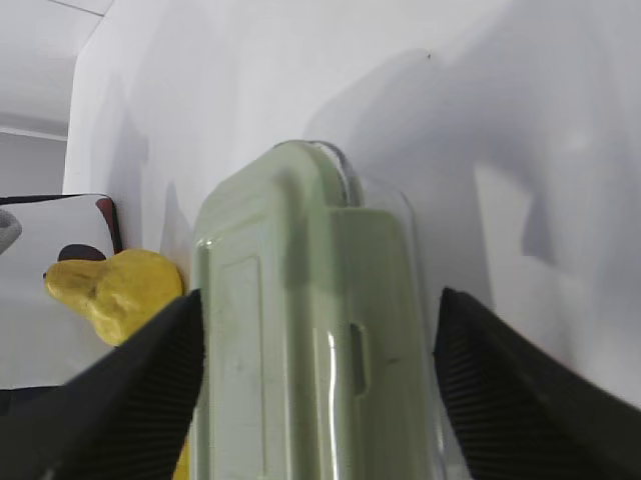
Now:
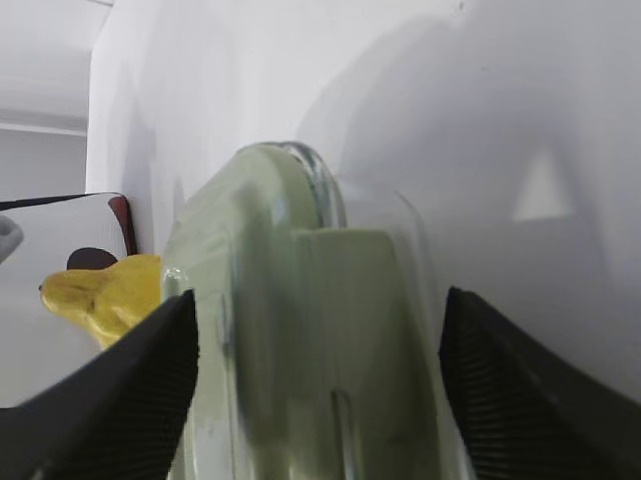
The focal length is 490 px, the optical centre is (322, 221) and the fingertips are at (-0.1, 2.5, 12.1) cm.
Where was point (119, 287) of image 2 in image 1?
[119, 276]
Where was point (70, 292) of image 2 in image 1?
[73, 279]
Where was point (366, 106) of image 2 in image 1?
[363, 120]
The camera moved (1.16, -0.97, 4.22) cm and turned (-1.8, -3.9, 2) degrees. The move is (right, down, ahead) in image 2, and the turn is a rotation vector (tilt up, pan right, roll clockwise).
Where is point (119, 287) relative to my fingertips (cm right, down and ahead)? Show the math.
In image 1: (119, 276)
Lens distortion: small
Without the rotation = (119, 276) rotated by (1.8, 3.9, -2) degrees = (159, 266)
Shift in x = 159 - 119 = 40 px
Pixels from centre = 159 - 322 = -163 px
Depth = (focal length · move right - pixels from centre · move ahead) / shift = (490 · 1.16 - (-163) · 4.22) / 40 = (568.4 - (-687.86)) / 40 = 1256.26 / 40 = 31.4 cm
Right of the camera ≈ -12.9 cm
Down from the camera ≈ 4.2 cm
Offset = (right, down, depth) - fingertips = (-12.9, 4.2, 31.4) - (-0.1, 2.5, 12.1) = (-12.8, 1.7, 19.3) cm
Between the fingers? no
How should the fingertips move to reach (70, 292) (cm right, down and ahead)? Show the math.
In image 1: (73, 279)
Lens distortion: small
Without the rotation = (73, 279) rotated by (1.8, 3.9, -2) degrees = (116, 270)
Shift in x = 116 - 70 = 46 px
Pixels from centre = 116 - 322 = -206 px
Depth = (focal length · move right - pixels from centre · move ahead) / shift = (490 · 1.16 - (-206) · 4.22) / 46 = (568.4 - (-869.32)) / 46 = 1437.72 / 46 = 31.3 cm
Right of the camera ≈ -15.9 cm
Down from the camera ≈ 4.5 cm
Offset = (right, down, depth) - fingertips = (-15.9, 4.5, 31.3) - (-0.1, 2.5, 12.1) = (-15.8, 2.0, 19.2) cm
Between the fingers? no
